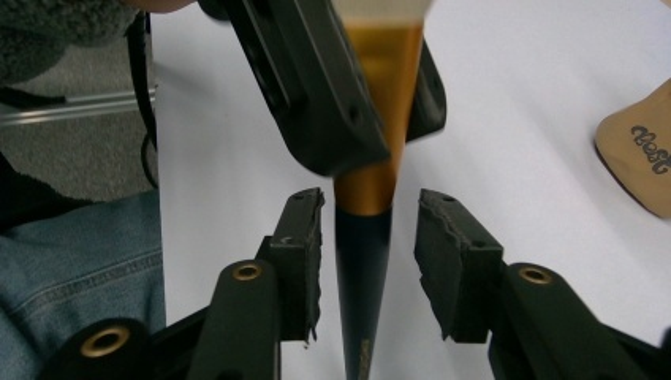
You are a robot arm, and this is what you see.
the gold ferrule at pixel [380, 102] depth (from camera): 8.8cm
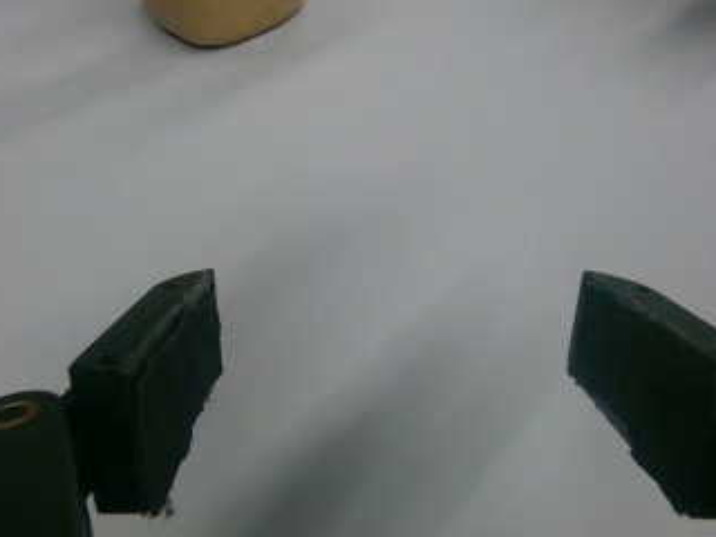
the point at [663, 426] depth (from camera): 7.7cm
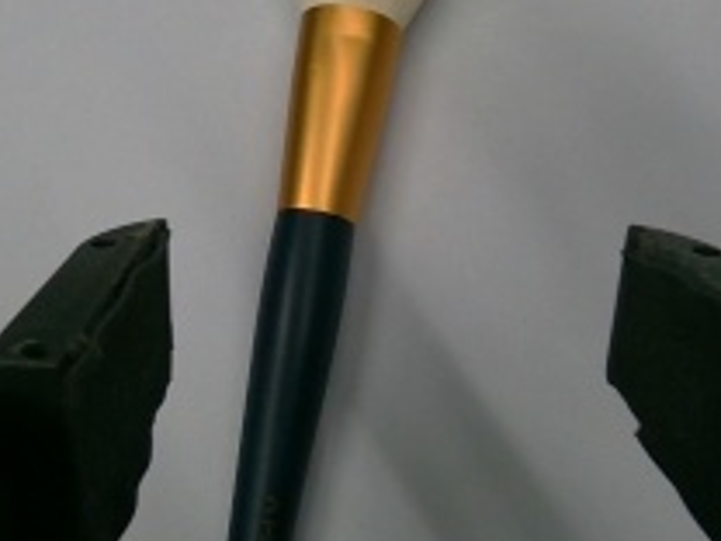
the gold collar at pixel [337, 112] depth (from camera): 15.4cm
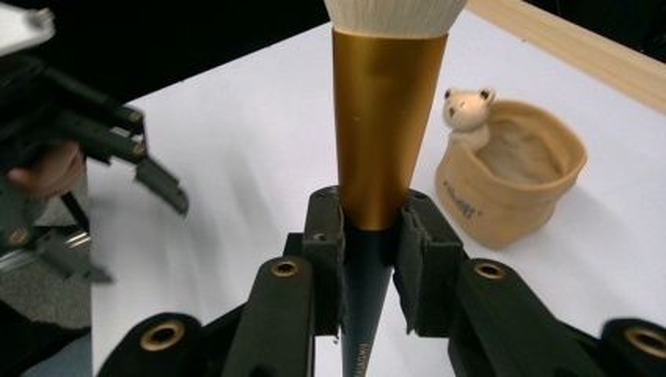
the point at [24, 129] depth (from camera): 18.8cm
